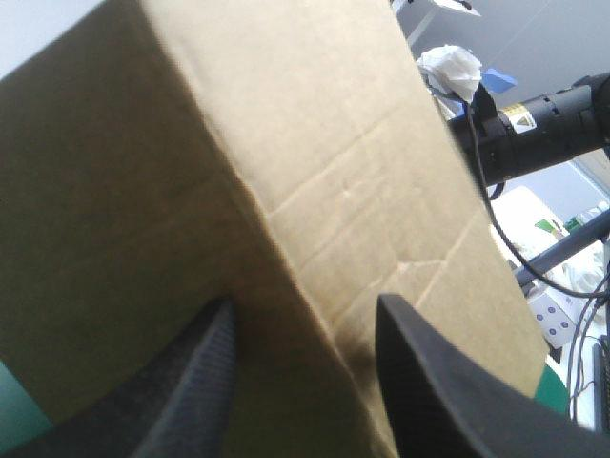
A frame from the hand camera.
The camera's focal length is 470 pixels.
- viewer distance to the surface at (x=98, y=344): 5in
- the surface at (x=98, y=344) to the surface at (x=120, y=182) dist: 2in
- camera depth of the surface at (x=213, y=263): 4in
- the surface at (x=421, y=187) distance from viewpoint: 7in
- the surface at (x=196, y=179) depth value: 4in
- the surface at (x=120, y=182) observed depth: 4in
- the surface at (x=44, y=199) vs the surface at (x=347, y=60) closest: the surface at (x=44, y=199)
